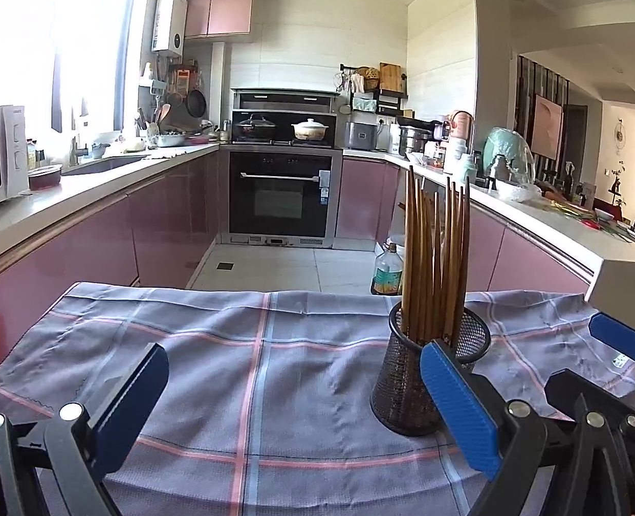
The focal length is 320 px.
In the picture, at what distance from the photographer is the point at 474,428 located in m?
0.070

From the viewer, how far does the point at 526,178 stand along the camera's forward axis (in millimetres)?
1334

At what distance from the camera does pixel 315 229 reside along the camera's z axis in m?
2.377

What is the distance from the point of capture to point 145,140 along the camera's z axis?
173.2cm

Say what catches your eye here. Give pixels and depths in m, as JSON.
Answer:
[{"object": "bottle", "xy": [387, 276], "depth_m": 1.771}, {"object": "oven door", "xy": [324, 183], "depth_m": 2.224}]

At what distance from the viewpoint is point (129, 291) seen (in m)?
0.371

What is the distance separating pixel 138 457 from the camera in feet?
0.575

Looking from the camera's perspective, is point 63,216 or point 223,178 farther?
point 223,178

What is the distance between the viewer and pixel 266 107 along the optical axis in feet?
7.812

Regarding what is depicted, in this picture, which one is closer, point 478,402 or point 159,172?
point 478,402

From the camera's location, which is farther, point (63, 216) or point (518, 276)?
point (518, 276)

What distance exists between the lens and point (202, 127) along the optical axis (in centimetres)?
229.5

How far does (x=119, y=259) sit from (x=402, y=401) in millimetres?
905

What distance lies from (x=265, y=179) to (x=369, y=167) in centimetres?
74.9

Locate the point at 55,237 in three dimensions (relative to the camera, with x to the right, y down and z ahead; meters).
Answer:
(-0.560, -0.044, 0.501)

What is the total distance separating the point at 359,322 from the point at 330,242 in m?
2.051

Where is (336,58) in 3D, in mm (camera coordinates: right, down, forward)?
(192, -1707, 2318)

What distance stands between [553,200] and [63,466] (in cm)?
164.8
